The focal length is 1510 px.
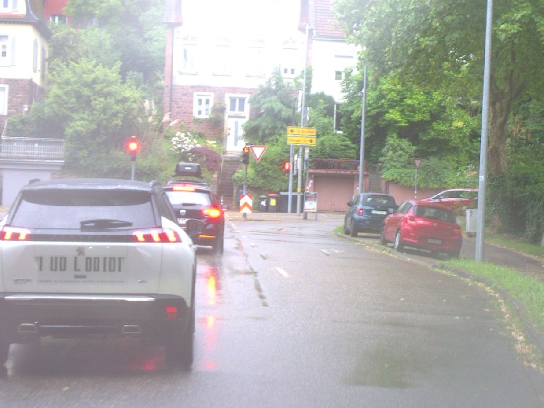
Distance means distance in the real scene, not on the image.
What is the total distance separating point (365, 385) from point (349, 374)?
0.79m

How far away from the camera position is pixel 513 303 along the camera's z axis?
69.8 feet

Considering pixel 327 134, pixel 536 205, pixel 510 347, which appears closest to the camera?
pixel 510 347

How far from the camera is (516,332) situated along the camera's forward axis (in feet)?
54.2

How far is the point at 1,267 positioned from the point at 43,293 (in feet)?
1.27

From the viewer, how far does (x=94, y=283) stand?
11372 mm

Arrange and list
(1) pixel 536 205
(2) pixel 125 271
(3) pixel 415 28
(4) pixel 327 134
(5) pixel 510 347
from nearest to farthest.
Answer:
1. (2) pixel 125 271
2. (5) pixel 510 347
3. (3) pixel 415 28
4. (1) pixel 536 205
5. (4) pixel 327 134

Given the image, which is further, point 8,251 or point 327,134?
point 327,134

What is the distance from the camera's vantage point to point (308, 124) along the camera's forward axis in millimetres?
73108

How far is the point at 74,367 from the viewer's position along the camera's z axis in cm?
1158

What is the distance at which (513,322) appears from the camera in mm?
17740

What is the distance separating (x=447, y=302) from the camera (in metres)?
20.9

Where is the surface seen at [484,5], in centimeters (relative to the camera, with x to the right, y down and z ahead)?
(538, -501, 3825)

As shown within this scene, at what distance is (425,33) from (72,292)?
2714cm

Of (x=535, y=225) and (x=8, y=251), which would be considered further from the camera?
(x=535, y=225)

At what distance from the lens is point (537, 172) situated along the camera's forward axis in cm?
5676

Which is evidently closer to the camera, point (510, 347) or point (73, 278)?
point (73, 278)

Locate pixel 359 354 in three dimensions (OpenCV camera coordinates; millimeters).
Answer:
(798, 1360, 13686)

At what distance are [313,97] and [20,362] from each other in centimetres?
6836

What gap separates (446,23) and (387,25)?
3393 millimetres

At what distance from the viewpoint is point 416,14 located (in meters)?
38.3

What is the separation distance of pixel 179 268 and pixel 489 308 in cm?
972

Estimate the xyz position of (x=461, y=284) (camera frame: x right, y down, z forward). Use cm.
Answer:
(327, 138, 2596)
